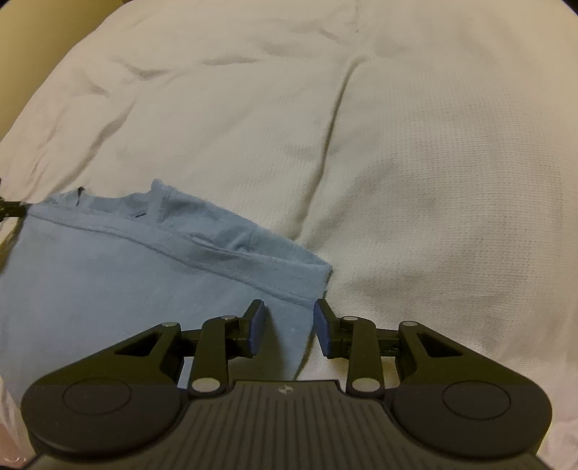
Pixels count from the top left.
(1) Depth reading at the surface at <453, 61> (millimetres)? Leave out the unit.
Solution: 167
(2) Which is the more faraway one, the surface at <451, 242> or the surface at <74, 356>?
Solution: surface at <74, 356>
(3) Give me the range from the camera to the surface at <65, 193>. Measure in millimetres. Leave out the unit.
Solution: 282
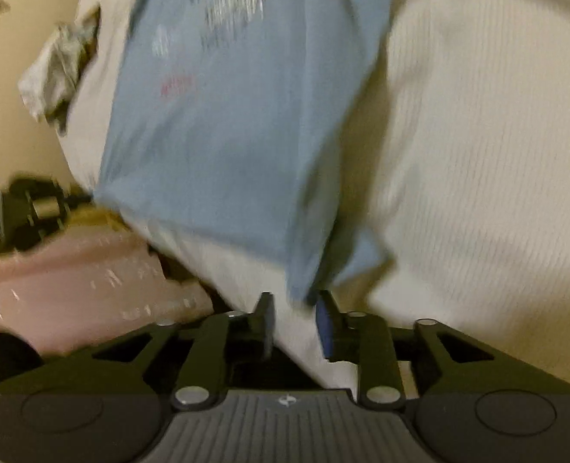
(4) Depth reading at the surface at <182, 191> (millimetres)? Leave out the unit.
Solution: 319
(5) Which is the more faraway one, the surface at <92, 146> or the surface at <411, 247>?
Solution: surface at <92, 146>
(6) Give me the range from the camera to the surface at <431, 12>. Measure in millimetres. Leave out the unit.
Solution: 138
